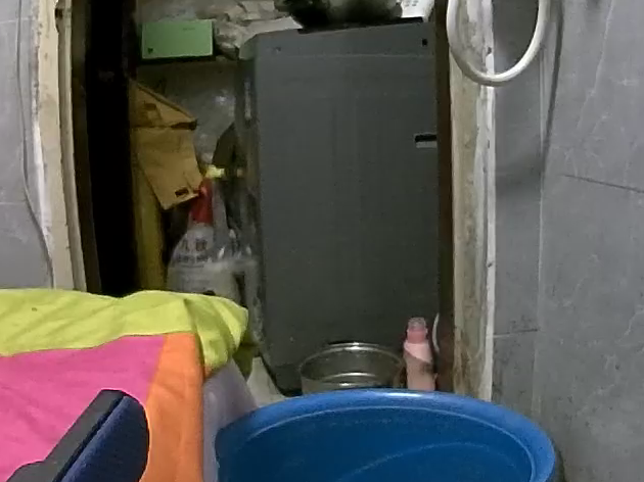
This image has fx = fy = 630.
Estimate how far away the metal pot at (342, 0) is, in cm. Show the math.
True size ≈ 30.8 cm
Opposite edges: (282, 1), (398, 3)
Size in the image = √((398 − 282)² + (3 − 1)²) = 116 px
Distance from the camera = focal length × true size ÷ size in the image = 630 × 30.8 ÷ 116 = 167.3 cm
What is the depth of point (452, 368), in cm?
118.8
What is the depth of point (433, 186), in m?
1.460
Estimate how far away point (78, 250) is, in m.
0.958
